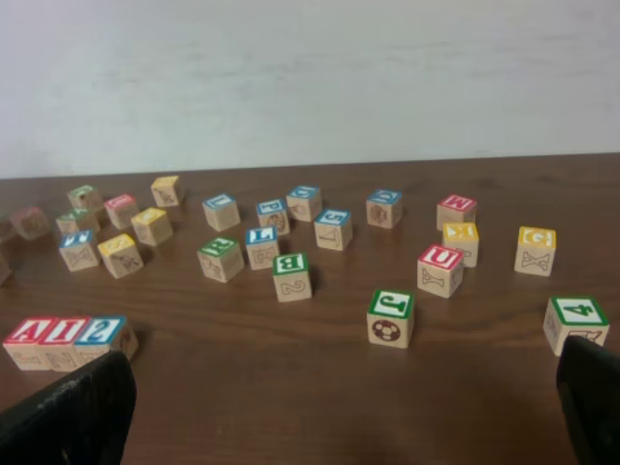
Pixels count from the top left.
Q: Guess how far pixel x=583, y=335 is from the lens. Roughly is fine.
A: 27 cm.
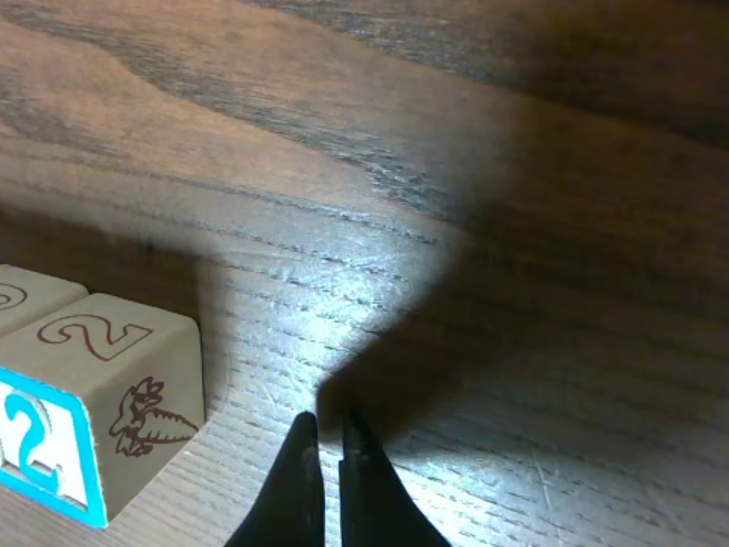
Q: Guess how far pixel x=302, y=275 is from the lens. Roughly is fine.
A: 9 cm.
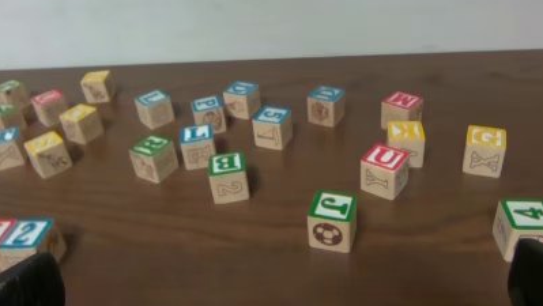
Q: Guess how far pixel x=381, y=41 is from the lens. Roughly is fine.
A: 59 cm.
